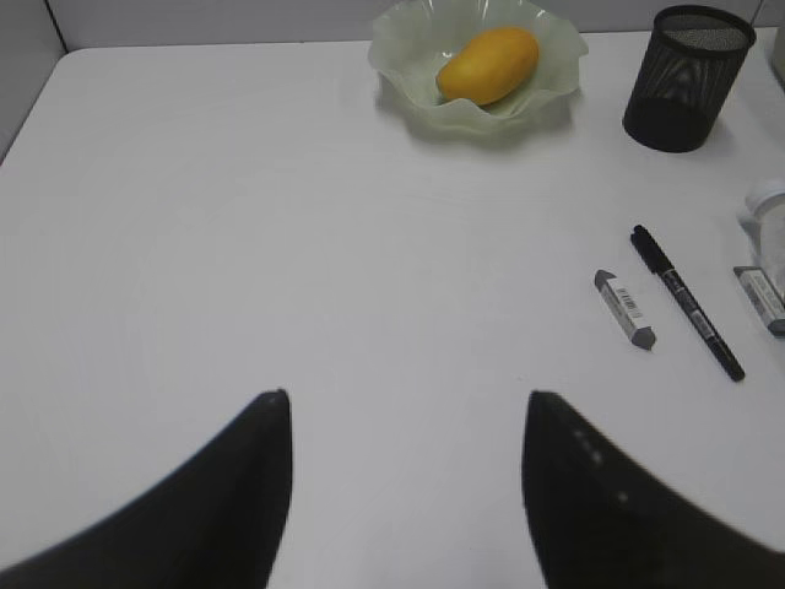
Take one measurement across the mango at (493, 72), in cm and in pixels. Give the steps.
True size ≈ 6.1 cm
Opposite edges: (471, 41), (508, 93)
Size in pixels = √((508 - 471)² + (93 - 41)²) = 64 px
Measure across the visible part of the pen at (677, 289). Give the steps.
True size ≈ 13.6 cm
Opposite edges: (633, 229), (743, 377)
Size in pixels = √((743 - 633)² + (377 - 229)²) = 184 px
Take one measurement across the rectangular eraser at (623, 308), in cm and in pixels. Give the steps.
True size ≈ 6.5 cm
Opposite edges: (600, 270), (649, 349)
Size in pixels = √((649 - 600)² + (349 - 270)²) = 93 px
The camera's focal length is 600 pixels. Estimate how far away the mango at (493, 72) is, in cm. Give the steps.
Distance from the camera = focal length · true size / size in pixels = 600 · 6.1 / 64 = 57.2 cm
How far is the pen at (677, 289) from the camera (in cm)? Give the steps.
Distance from the camera = focal length · true size / size in pixels = 600 · 13.6 / 184 = 44.3 cm
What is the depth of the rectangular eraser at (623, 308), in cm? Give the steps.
Distance from the camera = focal length · true size / size in pixels = 600 · 6.5 / 93 = 41.9 cm
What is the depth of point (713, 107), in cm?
52.4
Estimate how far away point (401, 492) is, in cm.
34.7
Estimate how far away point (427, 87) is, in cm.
61.4
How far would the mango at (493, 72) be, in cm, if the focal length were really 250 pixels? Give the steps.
Distance from the camera = focal length · true size / size in pixels = 250 · 6.1 / 64 = 23.8 cm
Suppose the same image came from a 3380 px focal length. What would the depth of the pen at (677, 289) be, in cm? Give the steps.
Distance from the camera = focal length · true size / size in pixels = 3380 · 13.6 / 184 = 249.8 cm
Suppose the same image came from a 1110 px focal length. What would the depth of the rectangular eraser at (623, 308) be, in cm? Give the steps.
Distance from the camera = focal length · true size / size in pixels = 1110 · 6.5 / 93 = 77.6 cm
